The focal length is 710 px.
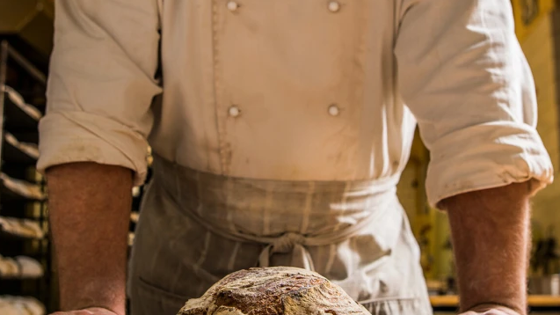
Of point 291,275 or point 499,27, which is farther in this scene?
point 499,27

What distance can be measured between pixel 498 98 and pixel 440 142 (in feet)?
0.33

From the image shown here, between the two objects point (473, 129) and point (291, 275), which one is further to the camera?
point (473, 129)

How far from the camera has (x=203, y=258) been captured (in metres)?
1.20

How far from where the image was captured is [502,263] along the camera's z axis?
987 mm

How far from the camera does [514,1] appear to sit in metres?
4.46

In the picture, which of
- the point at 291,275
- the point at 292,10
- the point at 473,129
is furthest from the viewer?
the point at 292,10

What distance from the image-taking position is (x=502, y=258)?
989 mm

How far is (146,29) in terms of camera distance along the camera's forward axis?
45.9 inches

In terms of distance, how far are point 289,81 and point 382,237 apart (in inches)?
12.7

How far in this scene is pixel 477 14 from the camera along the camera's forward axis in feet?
3.54

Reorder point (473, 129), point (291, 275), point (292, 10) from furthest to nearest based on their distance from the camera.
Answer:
1. point (292, 10)
2. point (473, 129)
3. point (291, 275)

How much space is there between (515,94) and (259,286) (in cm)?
51

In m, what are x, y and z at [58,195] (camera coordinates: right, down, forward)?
(-0.33, 0.06, 1.07)

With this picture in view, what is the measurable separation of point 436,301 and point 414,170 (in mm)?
1347

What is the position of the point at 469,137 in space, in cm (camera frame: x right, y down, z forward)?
(26, -3, 100)

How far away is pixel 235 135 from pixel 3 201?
95.8 inches

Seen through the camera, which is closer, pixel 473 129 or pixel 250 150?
pixel 473 129

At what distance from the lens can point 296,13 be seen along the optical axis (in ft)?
3.83

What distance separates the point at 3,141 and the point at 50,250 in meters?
0.73

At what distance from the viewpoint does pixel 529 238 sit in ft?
3.59

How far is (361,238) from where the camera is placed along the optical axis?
122cm

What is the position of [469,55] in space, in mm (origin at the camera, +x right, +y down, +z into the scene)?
(278, -150, 1048)
